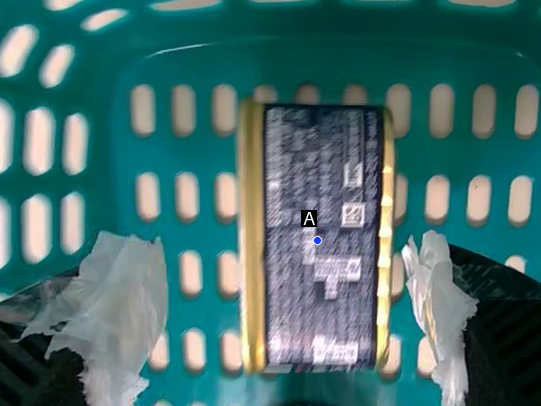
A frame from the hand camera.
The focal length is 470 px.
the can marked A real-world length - 8.8 cm
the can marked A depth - 15.5 cm
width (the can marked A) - 5.1 cm
